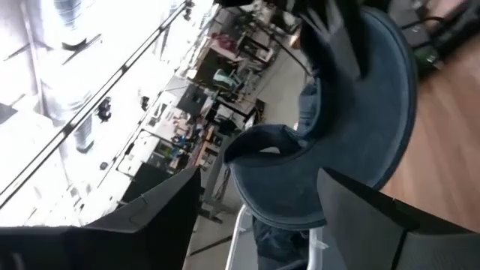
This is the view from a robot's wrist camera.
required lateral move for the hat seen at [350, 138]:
Right
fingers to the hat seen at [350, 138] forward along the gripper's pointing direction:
60 mm
